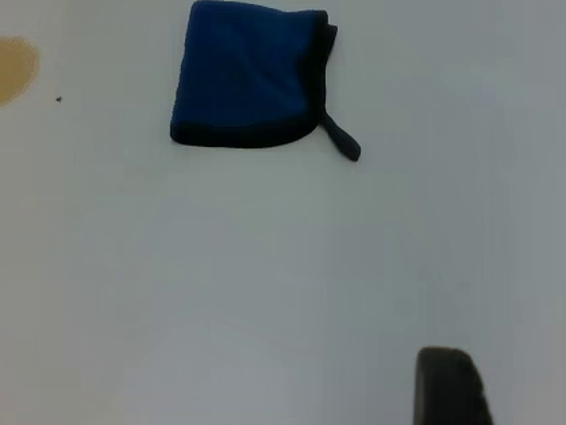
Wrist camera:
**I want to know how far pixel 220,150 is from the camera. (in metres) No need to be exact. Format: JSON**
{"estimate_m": 0.56}

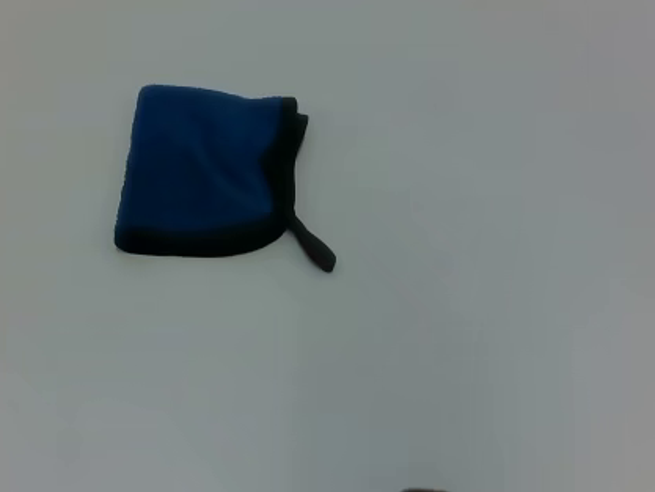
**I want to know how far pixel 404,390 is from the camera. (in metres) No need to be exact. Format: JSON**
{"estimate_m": 0.52}

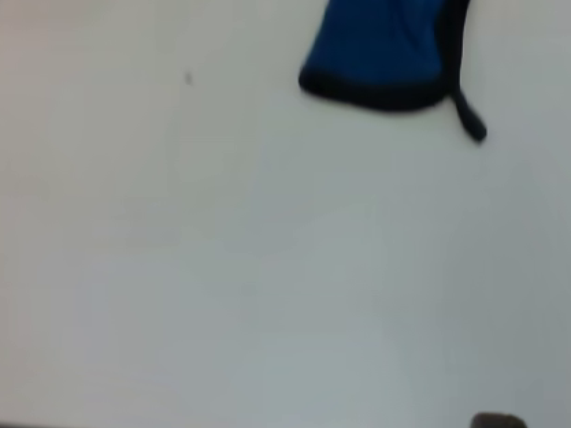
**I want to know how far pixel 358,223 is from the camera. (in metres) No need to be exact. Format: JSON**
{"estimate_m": 0.52}

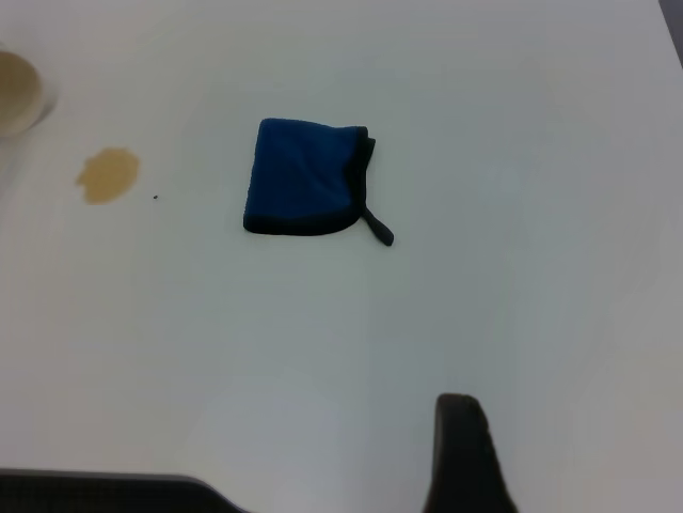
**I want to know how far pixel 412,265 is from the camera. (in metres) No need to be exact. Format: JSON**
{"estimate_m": 0.55}

